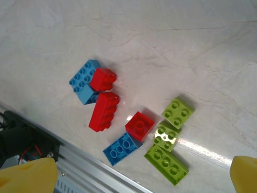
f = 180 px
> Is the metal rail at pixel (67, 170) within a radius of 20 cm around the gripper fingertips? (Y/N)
N
